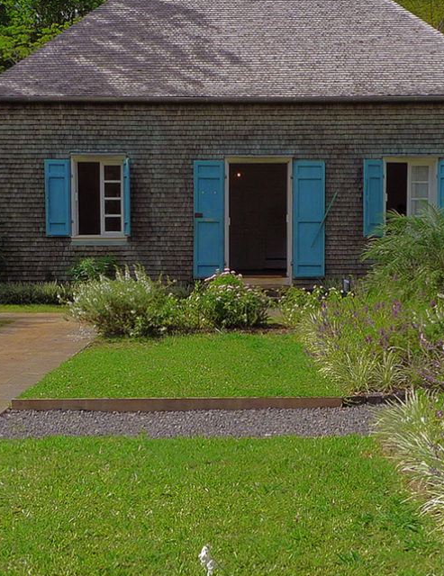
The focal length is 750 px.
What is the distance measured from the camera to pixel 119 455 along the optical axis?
4550mm

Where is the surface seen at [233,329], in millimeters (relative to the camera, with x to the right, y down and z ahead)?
(156, 551, 9863)

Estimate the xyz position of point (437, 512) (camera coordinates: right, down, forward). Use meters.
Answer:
(1.03, 1.08, 3.53)

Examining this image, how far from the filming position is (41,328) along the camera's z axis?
10.7 m

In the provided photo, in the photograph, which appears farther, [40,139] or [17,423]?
[40,139]

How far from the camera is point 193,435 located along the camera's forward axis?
201 inches

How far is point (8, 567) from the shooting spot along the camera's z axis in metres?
3.02

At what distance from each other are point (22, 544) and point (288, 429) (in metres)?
2.37

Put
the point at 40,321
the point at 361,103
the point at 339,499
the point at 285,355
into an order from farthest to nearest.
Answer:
the point at 361,103
the point at 40,321
the point at 285,355
the point at 339,499

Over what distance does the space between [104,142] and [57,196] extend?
1.34 metres

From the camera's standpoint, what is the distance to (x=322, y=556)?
3039 mm

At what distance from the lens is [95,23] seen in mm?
15987

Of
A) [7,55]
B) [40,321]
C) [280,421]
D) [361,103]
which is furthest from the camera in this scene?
[7,55]

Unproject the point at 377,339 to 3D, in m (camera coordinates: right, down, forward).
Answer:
(1.38, 0.46, 6.59)

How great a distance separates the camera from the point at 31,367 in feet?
25.4

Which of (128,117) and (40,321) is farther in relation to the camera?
(128,117)

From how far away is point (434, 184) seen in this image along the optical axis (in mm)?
14242

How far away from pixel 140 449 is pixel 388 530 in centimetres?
182

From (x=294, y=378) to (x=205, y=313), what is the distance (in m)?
3.26

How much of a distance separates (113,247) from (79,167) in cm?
516

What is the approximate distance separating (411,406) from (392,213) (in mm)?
6509

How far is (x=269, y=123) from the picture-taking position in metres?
14.1

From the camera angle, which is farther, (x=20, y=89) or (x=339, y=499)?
(x=20, y=89)
